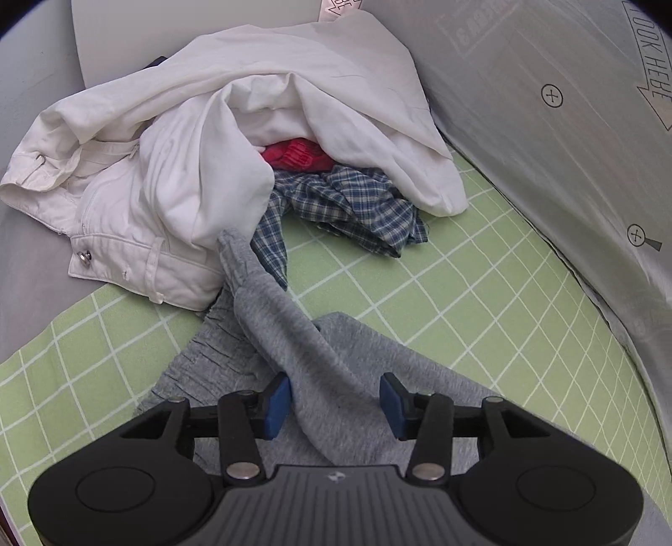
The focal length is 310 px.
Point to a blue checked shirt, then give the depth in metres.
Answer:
(349, 206), 0.225 metres

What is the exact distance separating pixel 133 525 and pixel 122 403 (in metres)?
0.180

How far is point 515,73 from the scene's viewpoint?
0.833 ft

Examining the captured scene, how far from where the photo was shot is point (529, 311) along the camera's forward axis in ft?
0.925

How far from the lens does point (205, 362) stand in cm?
18.5

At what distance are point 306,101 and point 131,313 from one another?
0.221m

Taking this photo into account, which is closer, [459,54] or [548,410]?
[548,410]

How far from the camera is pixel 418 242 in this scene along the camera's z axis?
0.270 metres

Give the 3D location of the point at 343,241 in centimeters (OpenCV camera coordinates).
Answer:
(0.7, -5.6, 26.6)

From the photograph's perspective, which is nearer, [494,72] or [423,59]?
[494,72]

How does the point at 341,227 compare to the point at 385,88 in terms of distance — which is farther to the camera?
the point at 385,88

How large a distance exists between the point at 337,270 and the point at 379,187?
7.5 centimetres

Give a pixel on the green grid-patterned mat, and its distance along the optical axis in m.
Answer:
[483, 303], 0.273 m

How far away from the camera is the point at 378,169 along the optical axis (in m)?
0.238

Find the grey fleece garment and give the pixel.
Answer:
(319,357)

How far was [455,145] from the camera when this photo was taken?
38.0 centimetres

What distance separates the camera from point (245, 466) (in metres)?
0.062

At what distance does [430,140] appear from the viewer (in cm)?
30.4

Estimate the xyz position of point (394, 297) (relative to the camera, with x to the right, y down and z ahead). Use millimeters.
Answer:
(48, -8, 254)

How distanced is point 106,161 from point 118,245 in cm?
14.7
